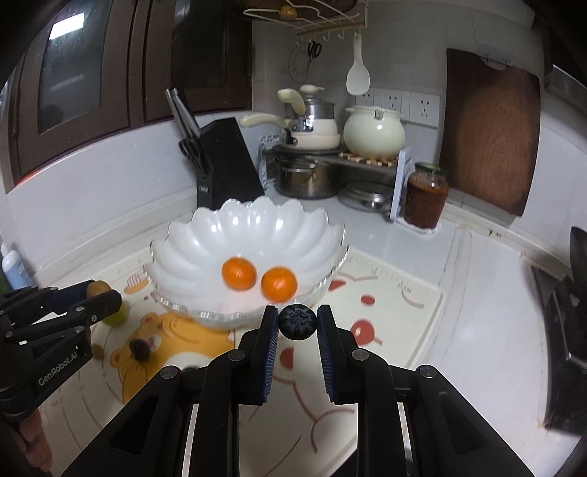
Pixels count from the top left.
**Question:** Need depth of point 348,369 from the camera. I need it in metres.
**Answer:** About 0.071 metres from the camera.

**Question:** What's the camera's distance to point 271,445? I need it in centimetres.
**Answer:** It's roughly 14.4 centimetres from the lens.

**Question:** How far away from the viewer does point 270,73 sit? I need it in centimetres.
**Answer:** That's 55.2 centimetres.

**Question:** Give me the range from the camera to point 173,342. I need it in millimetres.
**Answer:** It's 234 millimetres away.

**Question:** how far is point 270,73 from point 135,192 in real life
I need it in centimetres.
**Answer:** About 53.9 centimetres apart.

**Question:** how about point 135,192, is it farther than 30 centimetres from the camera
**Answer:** Yes.

